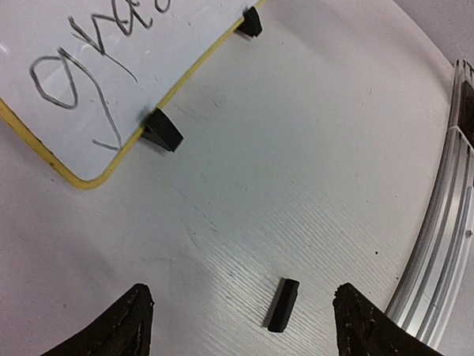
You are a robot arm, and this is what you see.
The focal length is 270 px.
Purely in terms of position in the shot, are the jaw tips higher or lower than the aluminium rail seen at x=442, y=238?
lower

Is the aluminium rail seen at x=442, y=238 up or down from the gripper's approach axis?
down

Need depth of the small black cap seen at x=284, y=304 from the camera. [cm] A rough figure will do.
18

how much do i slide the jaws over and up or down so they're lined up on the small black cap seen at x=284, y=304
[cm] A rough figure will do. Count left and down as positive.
(-3, 8)

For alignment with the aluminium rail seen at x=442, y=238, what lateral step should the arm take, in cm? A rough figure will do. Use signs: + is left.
-23

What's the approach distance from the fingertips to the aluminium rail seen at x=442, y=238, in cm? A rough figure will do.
13

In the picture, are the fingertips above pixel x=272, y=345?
yes

